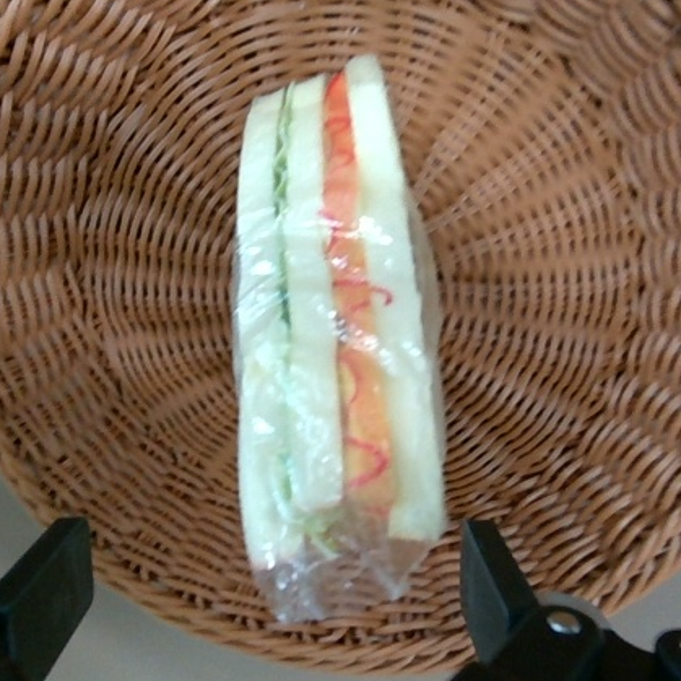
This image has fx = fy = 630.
Q1. Robot, is the sandwich under 1.6 inches from your finger tips?
A) Yes
B) No
A1. B)

Q2. The basket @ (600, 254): how far above or below the gripper axis, as the wrist camera sees it?
A) down by 2.6 inches
B) up by 2.6 inches
A2. B)

Q3. Which direction, left or right, aligns the end effector with the basket?
A) right
B) left
A3. A)

Q4. From the camera, how far is the basket?
A) 9.1 inches
B) 16.3 inches
A4. A)

